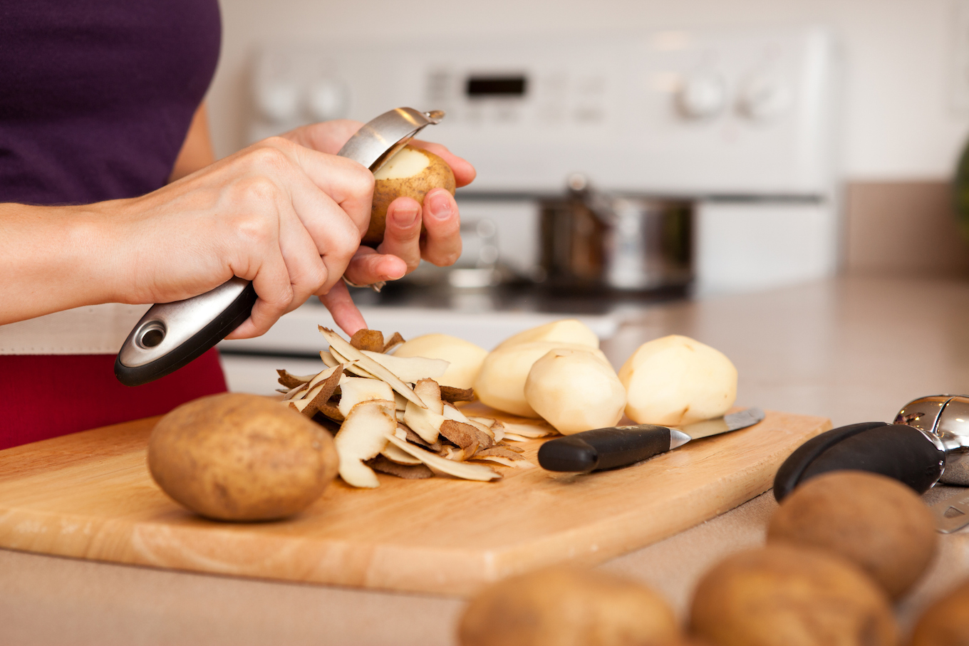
Query: Say the depth of the potato in foreground at (241,457). In centimeters, please.
Result: 54.0
Query: Figure out whether the peeled white potato at (516,373) or the knife is nearer the camera.
Result: knife
Query: the depth at the stainless steel pot (centimeters)?
Result: 172.8
Query: So which is further, the pile of potato peel or pixel (206,493)?
Result: pile of potato peel
Query: Given 30 cm, is pixel (256,507) nearer the camera than that? Reply YES or NO.
Result: NO
Query: For this image, determine the depth of pixel (903,204). In centimeters, please.
Result: 193.0
Query: Give the depth of pixel (708,143) relative to the camera. In centimeters, please.
Result: 180.5
Query: If I drew a straight line from pixel (903,204) to the potato in foreground at (241,457), how long would it be (centimeters)?
Result: 156.9
